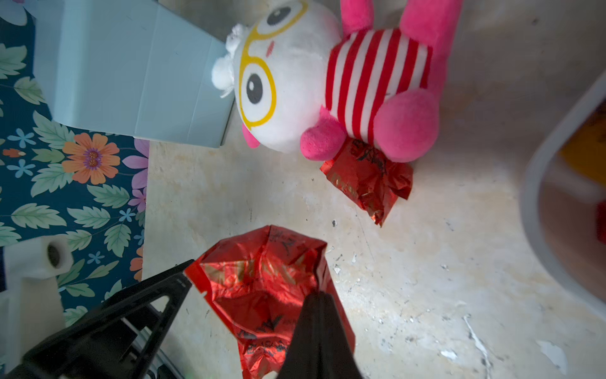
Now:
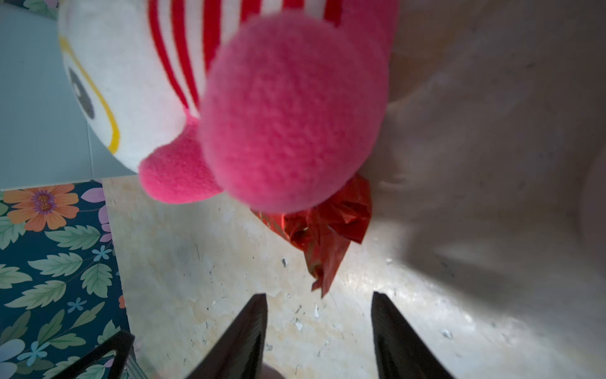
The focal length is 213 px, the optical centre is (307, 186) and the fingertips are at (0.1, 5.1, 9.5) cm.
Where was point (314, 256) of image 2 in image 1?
[375, 208]
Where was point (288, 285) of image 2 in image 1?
[334, 240]
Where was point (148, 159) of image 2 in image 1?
[308, 131]
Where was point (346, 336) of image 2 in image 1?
[375, 274]
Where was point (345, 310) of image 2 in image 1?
[377, 256]
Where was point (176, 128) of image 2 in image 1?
[312, 119]
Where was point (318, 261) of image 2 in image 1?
[378, 211]
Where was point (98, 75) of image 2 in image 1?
[283, 84]
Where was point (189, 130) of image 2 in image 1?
[327, 122]
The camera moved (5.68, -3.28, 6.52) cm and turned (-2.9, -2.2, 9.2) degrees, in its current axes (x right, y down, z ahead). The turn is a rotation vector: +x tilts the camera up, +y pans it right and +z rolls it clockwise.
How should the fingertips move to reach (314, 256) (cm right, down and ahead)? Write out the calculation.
Same point in image 1: (375, 208)
Lens distortion: small
Without the rotation = (375, 208) rotated by (2.9, 2.2, -9.2) degrees = (386, 186)
Parallax in x = 386 − 314 = 72 px
Pixels from centre = 386 − 307 = 79 px
Depth = (focal length × move right − pixels from centre × move ahead) / parallax = (213 × 5.68 − 79 × 6.52) / 72 = (1209.84 − 515.08) / 72 = 694.76 / 72 = 9.6 cm
Right of the camera ≈ 0.4 cm
Down from the camera ≈ 2.9 cm
From the fingertips = (right, down, depth) − fingertips = (0.4, 2.9, 9.6) − (0.1, 5.1, 9.5) = (0.3, -2.2, 0.1) cm
If I closed now, would that point be between the fingertips? no
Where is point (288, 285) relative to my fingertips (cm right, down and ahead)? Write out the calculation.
Same point in image 1: (334, 240)
Lens distortion: small
Without the rotation = (334, 240) rotated by (2.9, 2.2, -9.2) degrees = (349, 223)
Parallax in y = 223 − 285 = -62 px
Pixels from centre = 223 − 186 = 37 px
Depth = (focal length × move down − pixels from centre × move ahead) / parallax = (213 × (-3.28) − 37 × 6.52) / (-62) = (-698.64 − 241.24) / (-62) = -939.88 / (-62) = 15.2 cm
Right of the camera ≈ -1.3 cm
Down from the camera ≈ 6.6 cm
From the fingertips = (right, down, depth) − fingertips = (-1.3, 6.6, 15.2) − (0.1, 5.1, 9.5) = (-1.4, 1.5, 5.7) cm
If I closed now, would that point be between the fingertips? no
